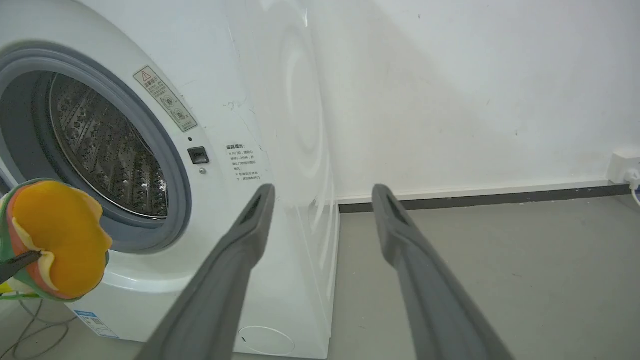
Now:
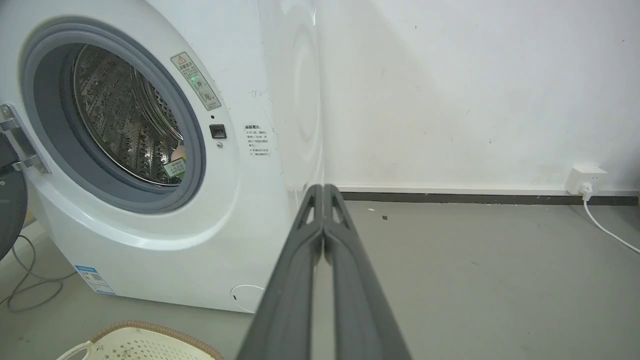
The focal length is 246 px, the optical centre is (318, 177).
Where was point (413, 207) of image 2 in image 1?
[436, 214]
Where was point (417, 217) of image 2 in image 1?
[442, 225]
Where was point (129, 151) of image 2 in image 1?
[124, 182]
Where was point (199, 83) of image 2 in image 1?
[169, 101]
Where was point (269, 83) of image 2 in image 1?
[248, 90]
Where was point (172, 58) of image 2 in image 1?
[135, 75]
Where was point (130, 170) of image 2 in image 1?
[120, 204]
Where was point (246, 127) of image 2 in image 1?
[228, 147]
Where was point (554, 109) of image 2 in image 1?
[586, 90]
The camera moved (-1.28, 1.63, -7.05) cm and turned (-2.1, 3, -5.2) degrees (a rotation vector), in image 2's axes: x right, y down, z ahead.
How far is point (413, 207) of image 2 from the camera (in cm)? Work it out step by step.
Match in image 1: (436, 214)
Lens distortion: small
With the camera's turn undone = (436, 214) rotated by (2.1, -3, 5.2) degrees = (417, 214)
Disparity in y = 214 - 207 = 7 px, too small to triangulate
Estimated depth ~ 94.1 cm
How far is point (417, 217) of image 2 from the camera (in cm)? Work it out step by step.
Match in image 1: (442, 225)
Lens distortion: small
With the camera's turn undone = (442, 225) rotated by (2.1, -3, 5.2) degrees = (421, 225)
Disparity in y = 225 - 217 = 8 px, too small to triangulate
Estimated depth ~ 89.4 cm
